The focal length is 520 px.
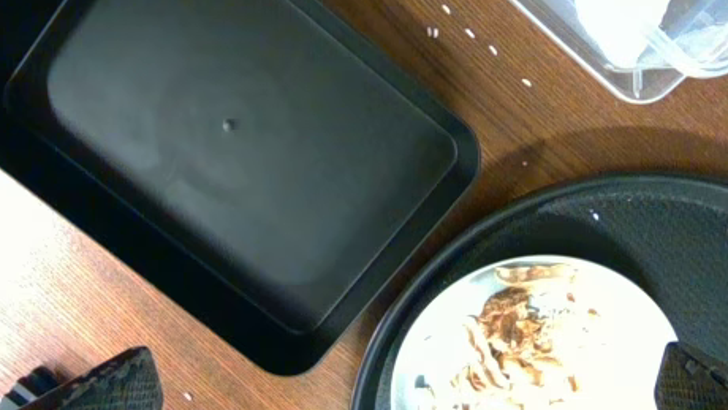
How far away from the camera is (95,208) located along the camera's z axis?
0.34 meters

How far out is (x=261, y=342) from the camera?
0.34m

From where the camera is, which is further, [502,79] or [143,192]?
[143,192]

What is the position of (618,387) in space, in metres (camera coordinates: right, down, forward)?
(0.168, 0.120, 0.326)

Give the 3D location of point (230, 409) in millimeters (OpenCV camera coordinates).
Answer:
(-91, 141, 367)

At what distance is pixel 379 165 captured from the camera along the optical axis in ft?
1.08

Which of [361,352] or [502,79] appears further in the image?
[361,352]

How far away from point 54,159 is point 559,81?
324 millimetres

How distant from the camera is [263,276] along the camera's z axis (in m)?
0.35

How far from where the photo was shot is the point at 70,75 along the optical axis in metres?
0.34

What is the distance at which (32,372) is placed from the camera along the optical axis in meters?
0.37

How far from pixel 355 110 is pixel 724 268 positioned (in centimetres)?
25.9

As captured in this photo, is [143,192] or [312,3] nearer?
[312,3]

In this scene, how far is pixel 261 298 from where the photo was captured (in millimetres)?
351

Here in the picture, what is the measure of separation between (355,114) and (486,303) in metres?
0.15

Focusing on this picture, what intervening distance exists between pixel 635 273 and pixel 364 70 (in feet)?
0.71

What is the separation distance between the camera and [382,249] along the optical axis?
338mm

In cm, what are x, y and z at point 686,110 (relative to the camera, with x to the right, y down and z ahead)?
(20.2, -6.0, 30.3)

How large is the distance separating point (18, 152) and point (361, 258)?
0.22m

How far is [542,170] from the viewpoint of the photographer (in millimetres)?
318

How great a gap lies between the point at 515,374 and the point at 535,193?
119mm
